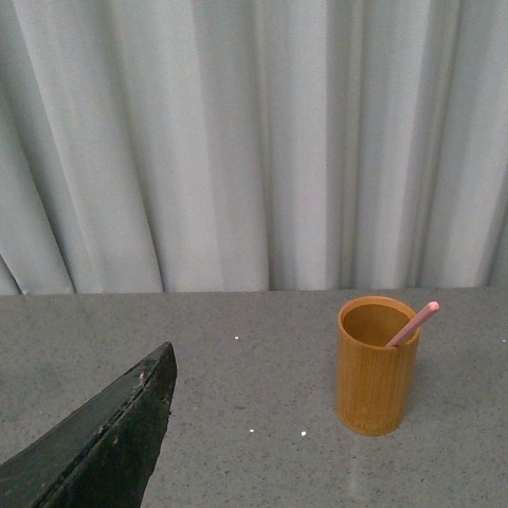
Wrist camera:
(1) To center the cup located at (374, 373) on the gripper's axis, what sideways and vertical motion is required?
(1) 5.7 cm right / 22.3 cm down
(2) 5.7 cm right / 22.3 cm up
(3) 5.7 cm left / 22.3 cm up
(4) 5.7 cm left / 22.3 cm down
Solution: (1)
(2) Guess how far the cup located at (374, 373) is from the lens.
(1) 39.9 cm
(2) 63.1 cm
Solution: (1)
